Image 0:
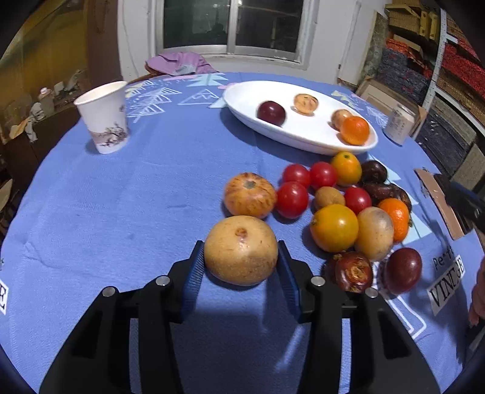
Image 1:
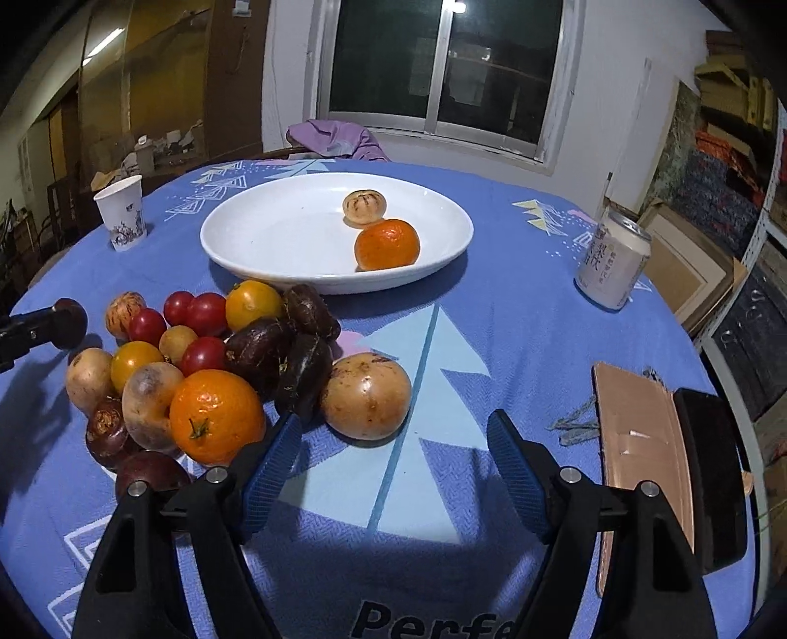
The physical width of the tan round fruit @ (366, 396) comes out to 3.8 centimetres.
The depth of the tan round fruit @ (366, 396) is 12.6 centimetres.
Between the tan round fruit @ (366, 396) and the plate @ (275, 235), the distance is 21.5 centimetres.
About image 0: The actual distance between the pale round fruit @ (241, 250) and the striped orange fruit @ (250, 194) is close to 4.9 centimetres.
